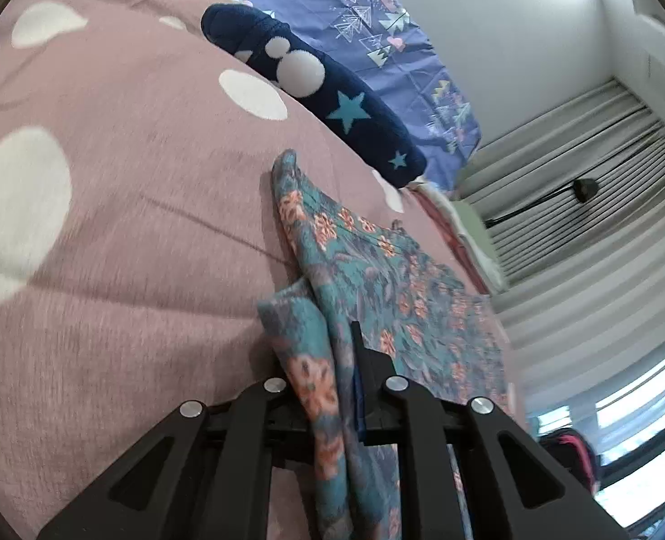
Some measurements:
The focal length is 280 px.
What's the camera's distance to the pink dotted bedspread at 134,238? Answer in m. It's roughly 0.082 m from the lens.
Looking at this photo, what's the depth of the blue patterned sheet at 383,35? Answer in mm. That's 728 mm.
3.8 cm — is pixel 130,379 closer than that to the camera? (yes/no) No
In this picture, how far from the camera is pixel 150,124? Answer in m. Roughly 0.105 m.
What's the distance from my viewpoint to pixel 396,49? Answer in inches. Maybe 30.8 in.
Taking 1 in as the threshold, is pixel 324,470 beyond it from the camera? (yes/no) Yes
